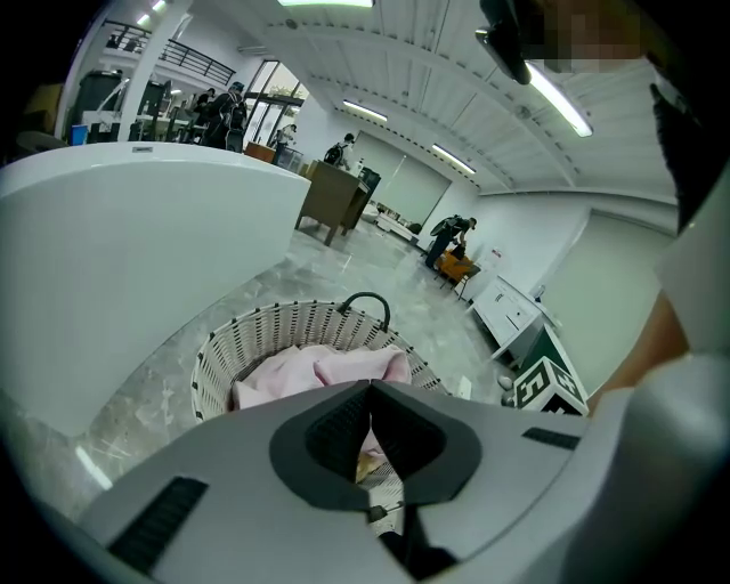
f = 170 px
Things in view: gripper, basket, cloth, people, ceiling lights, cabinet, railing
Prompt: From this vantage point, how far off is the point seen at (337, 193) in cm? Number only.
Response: 151

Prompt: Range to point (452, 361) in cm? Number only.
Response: 122

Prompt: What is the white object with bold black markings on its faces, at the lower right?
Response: It is a box or cube with black marker-like patterns printed on it.

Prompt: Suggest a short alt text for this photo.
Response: Gripper above a laundry basket indoors

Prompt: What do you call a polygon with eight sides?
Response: An octagon

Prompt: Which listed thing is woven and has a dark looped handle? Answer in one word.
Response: Basket

